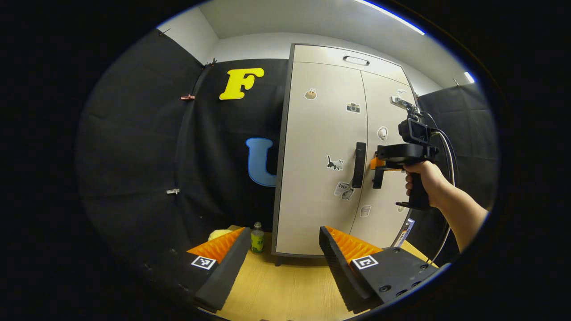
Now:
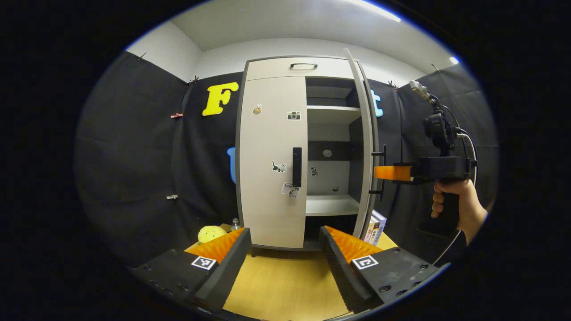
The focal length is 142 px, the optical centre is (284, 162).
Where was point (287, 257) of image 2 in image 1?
[313, 265]
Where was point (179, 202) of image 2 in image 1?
[181, 198]
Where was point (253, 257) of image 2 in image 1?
[277, 266]
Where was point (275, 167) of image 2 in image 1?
[330, 164]
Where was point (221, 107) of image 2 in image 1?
[243, 92]
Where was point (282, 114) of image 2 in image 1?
[340, 104]
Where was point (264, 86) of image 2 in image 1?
[317, 71]
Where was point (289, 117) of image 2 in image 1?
[348, 108]
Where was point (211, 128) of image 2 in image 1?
[228, 114]
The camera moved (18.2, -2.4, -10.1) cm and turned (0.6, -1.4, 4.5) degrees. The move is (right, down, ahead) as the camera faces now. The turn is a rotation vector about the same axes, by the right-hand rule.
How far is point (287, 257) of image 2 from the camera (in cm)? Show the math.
Match in image 1: (313, 265)
Lens distortion: too large to triangulate
Depth by eye ~ 59.0 cm
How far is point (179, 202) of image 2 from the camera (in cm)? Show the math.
Match in image 1: (181, 198)
Lens distortion: too large to triangulate
Depth by eye ~ 92.5 cm
